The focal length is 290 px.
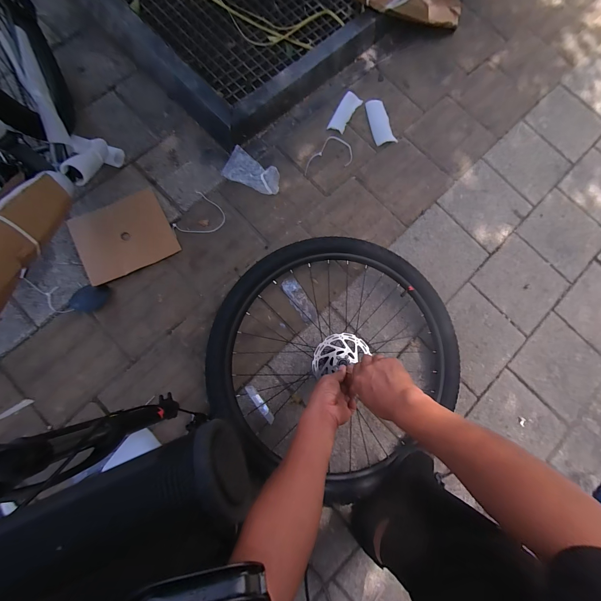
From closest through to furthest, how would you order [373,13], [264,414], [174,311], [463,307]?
[264,414]
[174,311]
[463,307]
[373,13]

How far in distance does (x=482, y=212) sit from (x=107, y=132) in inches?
47.91

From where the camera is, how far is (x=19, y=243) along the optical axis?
446mm

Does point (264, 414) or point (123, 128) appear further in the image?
point (123, 128)

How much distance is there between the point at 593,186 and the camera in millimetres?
1011

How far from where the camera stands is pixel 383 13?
101.0 centimetres

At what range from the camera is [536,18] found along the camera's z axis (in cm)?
113.6

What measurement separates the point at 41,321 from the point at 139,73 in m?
0.83

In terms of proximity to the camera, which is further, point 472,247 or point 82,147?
point 472,247

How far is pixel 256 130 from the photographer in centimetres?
93.0

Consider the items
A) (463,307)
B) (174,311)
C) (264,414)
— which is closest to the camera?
(264,414)

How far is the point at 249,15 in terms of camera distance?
1.07 metres

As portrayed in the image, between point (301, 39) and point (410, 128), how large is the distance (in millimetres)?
546

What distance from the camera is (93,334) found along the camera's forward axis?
78.5 cm

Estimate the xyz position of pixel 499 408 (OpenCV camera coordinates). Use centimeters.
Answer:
(57.3, 31.0, 83.0)

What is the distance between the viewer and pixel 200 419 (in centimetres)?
73.9

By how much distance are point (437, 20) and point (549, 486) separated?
4.643ft

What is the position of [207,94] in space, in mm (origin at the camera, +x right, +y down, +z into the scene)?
(-302, -667, 934)

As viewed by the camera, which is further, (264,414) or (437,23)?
(437,23)

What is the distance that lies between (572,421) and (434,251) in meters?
0.64

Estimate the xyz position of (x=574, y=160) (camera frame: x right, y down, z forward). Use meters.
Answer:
(0.978, -0.500, 1.029)

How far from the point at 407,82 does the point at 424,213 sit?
50.6 cm

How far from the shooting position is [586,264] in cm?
95.3
